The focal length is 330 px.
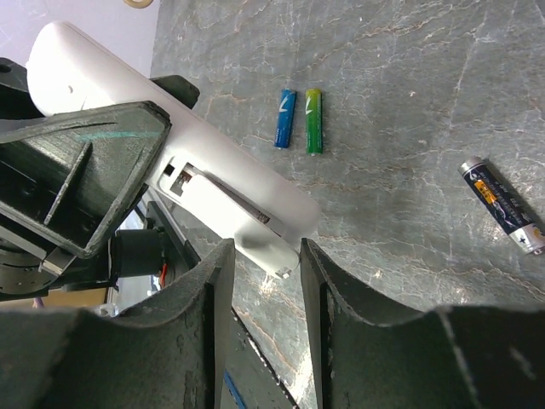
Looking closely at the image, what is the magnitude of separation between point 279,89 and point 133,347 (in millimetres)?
244

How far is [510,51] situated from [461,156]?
0.145 feet

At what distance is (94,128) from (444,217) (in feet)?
0.510

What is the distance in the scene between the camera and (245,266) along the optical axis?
29.8 cm

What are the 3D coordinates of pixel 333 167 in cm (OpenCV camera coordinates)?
(4.0, -2.4, 21.3)

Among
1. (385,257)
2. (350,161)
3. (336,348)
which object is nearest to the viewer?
(336,348)

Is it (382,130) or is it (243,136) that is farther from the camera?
(243,136)

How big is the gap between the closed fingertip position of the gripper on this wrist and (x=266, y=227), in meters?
0.009

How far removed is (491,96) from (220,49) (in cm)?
28.2

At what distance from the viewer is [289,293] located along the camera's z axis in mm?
247

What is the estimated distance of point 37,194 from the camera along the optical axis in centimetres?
15.3

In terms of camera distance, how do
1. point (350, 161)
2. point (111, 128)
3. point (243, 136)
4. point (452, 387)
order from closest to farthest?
point (452, 387), point (111, 128), point (350, 161), point (243, 136)

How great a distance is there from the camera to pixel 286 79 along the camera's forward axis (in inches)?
10.02

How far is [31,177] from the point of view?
0.504 feet

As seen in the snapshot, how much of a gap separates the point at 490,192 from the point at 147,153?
13.6 centimetres

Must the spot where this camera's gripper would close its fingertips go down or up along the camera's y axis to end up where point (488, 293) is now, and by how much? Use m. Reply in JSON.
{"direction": "down", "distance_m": 0.019}

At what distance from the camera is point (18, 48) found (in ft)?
1.688

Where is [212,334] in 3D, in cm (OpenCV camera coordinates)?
(-1.6, 3.6, 9.3)

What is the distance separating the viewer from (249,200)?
0.487 ft

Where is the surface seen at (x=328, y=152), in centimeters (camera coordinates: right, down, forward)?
(3.7, -3.4, 21.7)

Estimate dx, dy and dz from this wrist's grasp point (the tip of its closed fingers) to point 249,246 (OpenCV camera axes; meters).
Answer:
(-0.008, 0.001, 0.001)

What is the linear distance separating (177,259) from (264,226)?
0.293m

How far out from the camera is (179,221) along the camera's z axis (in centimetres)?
43.8

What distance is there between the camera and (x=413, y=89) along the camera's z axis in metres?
0.167

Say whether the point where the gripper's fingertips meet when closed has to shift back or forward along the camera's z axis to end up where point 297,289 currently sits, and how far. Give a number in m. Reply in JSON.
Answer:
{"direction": "forward", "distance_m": 0.090}

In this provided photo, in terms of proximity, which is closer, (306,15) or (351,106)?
(351,106)

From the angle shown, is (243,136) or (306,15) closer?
(306,15)
